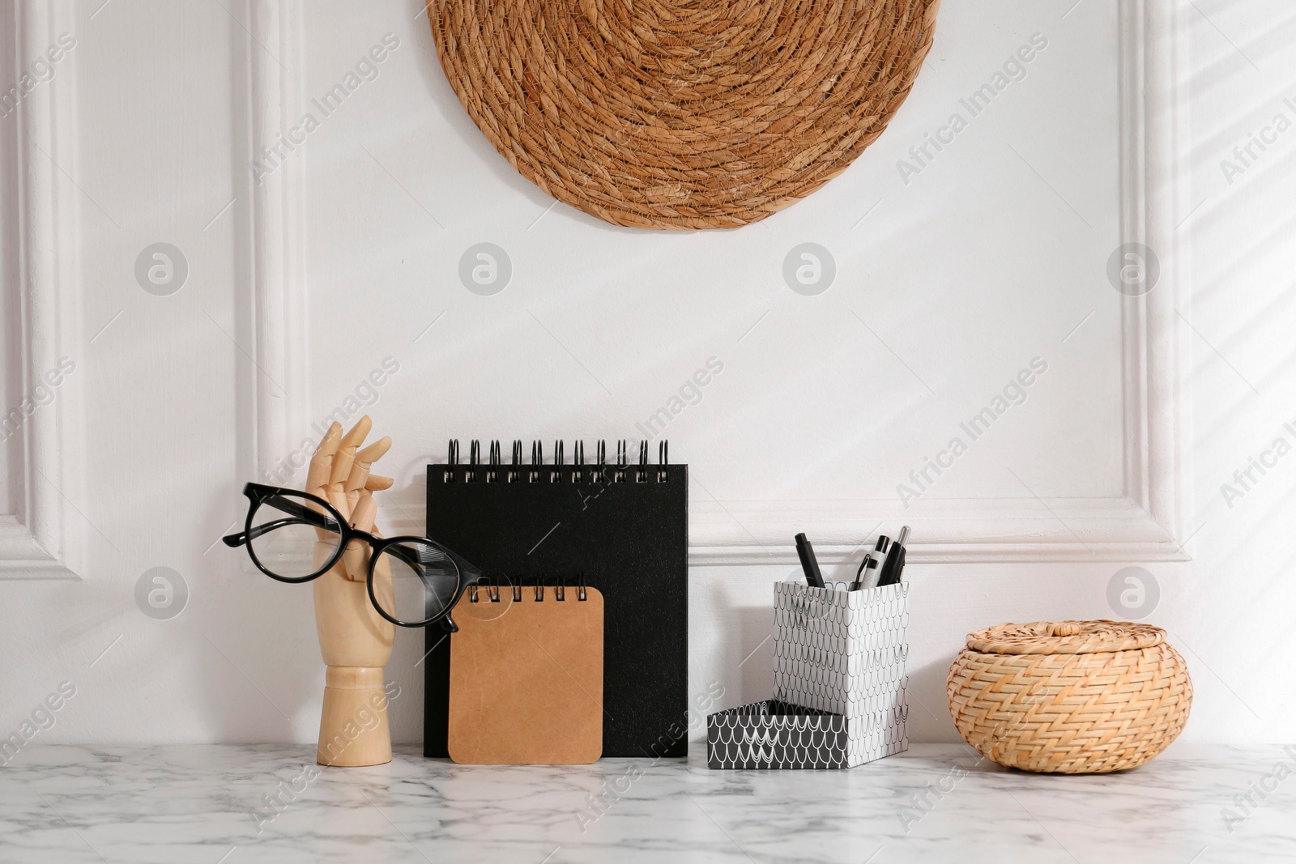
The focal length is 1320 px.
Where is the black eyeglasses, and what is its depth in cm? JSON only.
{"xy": [326, 540], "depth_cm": 78.3}
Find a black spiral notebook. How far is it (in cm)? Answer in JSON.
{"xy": [573, 550], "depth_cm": 83.2}
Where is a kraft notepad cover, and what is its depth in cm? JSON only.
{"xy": [526, 676], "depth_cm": 80.4}
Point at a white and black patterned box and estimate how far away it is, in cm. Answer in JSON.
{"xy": [846, 661], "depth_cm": 77.8}
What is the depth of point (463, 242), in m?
0.88
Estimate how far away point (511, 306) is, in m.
0.88
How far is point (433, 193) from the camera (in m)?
0.88
